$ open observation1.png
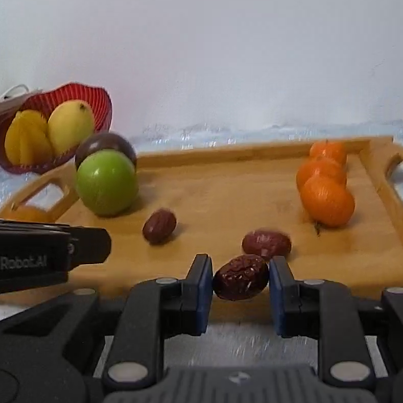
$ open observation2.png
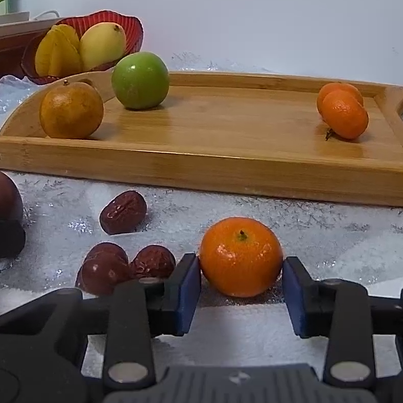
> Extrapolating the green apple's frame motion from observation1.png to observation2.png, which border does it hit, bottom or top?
top
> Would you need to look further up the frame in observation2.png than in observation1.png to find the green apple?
yes
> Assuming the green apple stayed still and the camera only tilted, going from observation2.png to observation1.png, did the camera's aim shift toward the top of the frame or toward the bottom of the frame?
toward the top of the frame
